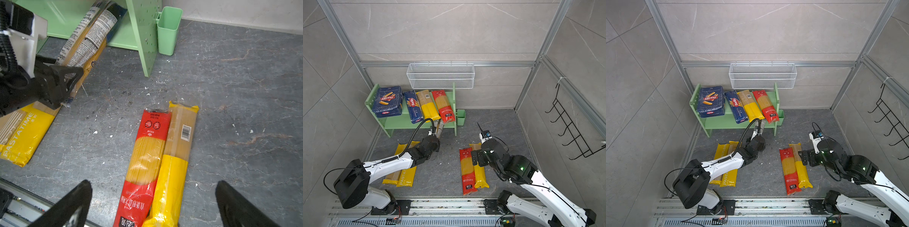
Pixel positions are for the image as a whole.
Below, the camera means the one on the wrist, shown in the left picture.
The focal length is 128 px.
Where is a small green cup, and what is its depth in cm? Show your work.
Pixel: (168, 30)
Endpoints: (157, 28), (177, 32)
Apparent size = √((177 - 157)² + (32 - 28)²) = 20 px
Real size ≈ 6.2 cm
Distance from the camera = focal length × real size / apparent size = 128 × 6.2 / 20 = 39.7 cm
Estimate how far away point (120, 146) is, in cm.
37.1
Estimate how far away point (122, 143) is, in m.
0.374
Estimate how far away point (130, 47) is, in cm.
33.5
